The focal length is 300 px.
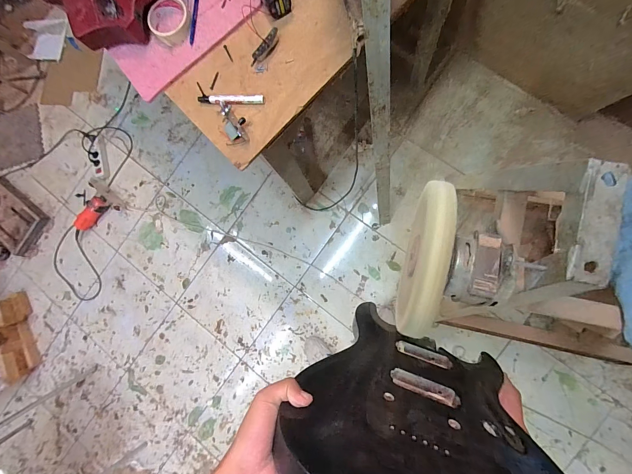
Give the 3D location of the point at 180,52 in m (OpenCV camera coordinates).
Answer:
(-0.294, -0.400, 0.642)

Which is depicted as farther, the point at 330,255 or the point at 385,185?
the point at 330,255

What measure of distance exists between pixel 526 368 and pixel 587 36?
108.0 cm

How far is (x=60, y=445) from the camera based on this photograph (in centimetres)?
136.1

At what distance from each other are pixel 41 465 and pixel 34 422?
0.192 m

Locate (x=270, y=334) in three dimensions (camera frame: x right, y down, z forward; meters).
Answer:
(-0.199, 0.423, 1.283)

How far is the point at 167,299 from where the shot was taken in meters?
1.361

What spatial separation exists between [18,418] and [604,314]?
7.091 ft

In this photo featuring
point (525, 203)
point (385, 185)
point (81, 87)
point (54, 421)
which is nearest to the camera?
point (525, 203)

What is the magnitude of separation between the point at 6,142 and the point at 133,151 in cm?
70.3

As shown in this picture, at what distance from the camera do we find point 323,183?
51.10 inches

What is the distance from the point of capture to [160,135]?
1412mm

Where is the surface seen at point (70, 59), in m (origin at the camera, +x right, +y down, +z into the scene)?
(-1.263, -0.911, 1.522)

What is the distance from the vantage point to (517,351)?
1123 millimetres

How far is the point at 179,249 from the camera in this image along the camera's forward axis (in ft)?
4.468

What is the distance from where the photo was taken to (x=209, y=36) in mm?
634

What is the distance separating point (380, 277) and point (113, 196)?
1298 mm

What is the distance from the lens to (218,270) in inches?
52.66

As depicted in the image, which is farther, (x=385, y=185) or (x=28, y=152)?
(x=28, y=152)

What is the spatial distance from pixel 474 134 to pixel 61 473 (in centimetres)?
232.9

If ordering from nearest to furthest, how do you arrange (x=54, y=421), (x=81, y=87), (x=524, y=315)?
(x=524, y=315), (x=54, y=421), (x=81, y=87)

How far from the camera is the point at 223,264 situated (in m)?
1.338

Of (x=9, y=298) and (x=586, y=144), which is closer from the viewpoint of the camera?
(x=586, y=144)
